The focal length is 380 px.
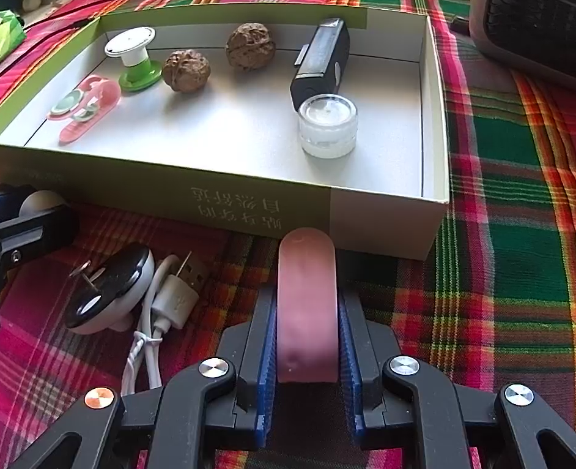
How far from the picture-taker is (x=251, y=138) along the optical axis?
180 millimetres

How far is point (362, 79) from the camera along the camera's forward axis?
0.201m

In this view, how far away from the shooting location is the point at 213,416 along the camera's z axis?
2.80 inches

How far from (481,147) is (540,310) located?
8.9cm

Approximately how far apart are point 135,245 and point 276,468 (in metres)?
0.091

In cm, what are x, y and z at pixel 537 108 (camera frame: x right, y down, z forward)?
(15.3, -7.4, 18.3)

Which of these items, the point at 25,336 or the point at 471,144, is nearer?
the point at 25,336

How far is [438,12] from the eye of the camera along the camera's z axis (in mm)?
268

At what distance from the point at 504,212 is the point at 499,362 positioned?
68 mm

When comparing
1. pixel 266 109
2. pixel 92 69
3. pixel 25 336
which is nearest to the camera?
pixel 25 336

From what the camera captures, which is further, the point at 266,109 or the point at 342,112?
the point at 266,109

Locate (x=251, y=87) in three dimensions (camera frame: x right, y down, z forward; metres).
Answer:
(-0.021, -0.083, 0.204)

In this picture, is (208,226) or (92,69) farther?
(92,69)

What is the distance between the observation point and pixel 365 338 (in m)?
0.091

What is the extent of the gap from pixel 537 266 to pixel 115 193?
178 millimetres

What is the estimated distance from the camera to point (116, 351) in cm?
12.5

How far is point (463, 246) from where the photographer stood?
0.138m

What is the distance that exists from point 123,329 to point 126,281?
28mm

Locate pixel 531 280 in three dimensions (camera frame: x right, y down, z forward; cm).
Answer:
(9.6, 2.0, 12.6)

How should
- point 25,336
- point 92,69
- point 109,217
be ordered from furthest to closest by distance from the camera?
point 92,69 → point 109,217 → point 25,336

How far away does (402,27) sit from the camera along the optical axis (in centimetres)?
19.2

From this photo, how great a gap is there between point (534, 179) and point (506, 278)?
0.062 m

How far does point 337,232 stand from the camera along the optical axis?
0.131 meters
